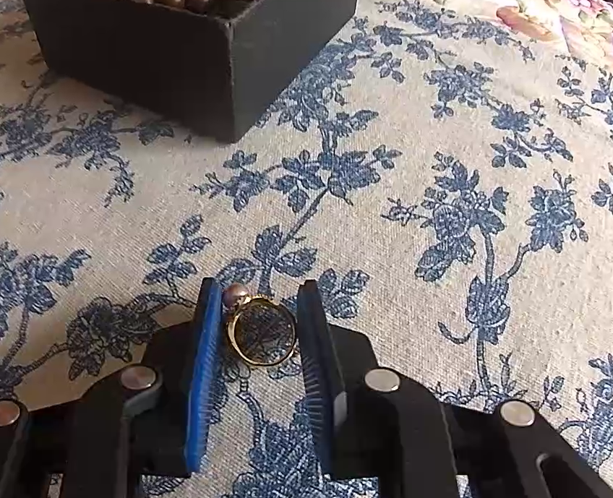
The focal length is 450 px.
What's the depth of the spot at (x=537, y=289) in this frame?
About 14.7 cm.
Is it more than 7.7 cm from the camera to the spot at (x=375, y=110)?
Yes.
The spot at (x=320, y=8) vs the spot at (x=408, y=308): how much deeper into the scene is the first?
About 4.0 cm.
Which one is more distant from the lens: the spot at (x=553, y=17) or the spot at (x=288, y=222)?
The spot at (x=553, y=17).
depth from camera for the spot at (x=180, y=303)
About 13.6 cm.
